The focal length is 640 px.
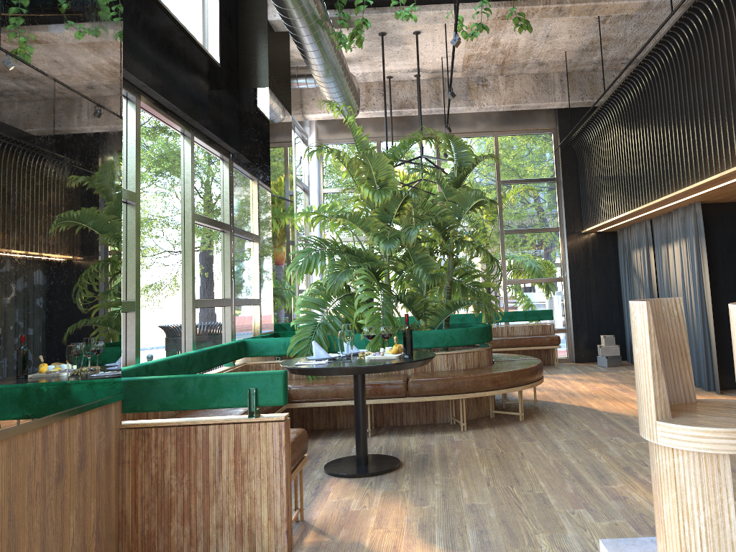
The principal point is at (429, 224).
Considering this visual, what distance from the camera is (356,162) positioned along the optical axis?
662 centimetres

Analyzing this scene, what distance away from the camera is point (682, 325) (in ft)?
8.27

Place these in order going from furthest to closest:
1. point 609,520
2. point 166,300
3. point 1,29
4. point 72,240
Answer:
1. point 166,300
2. point 609,520
3. point 72,240
4. point 1,29

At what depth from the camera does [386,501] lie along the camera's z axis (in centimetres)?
369

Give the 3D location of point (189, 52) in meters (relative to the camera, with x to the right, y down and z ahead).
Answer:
(-1.87, -1.34, 4.98)

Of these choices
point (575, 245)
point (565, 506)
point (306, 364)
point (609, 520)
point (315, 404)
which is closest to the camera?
point (609, 520)

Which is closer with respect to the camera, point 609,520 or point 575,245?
point 609,520

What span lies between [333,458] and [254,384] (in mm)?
1928

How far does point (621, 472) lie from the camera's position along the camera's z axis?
4024 mm

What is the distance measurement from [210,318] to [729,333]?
535 cm

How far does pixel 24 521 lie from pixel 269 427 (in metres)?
1.01

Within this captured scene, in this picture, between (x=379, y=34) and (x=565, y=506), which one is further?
(x=379, y=34)

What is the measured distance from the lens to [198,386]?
306 cm

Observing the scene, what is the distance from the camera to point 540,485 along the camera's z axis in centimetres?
384

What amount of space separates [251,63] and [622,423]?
4813 millimetres

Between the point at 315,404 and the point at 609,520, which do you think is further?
the point at 315,404

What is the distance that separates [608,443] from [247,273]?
11.6 feet

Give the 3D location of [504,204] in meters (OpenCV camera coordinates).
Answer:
(1.23, -0.33, 10.43)

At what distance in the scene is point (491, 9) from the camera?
6.38 metres

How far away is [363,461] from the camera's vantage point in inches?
174

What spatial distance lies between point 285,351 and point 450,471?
7.40 ft

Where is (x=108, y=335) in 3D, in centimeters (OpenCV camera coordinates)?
(-149, 51, 296)

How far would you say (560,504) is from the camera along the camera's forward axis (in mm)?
3493
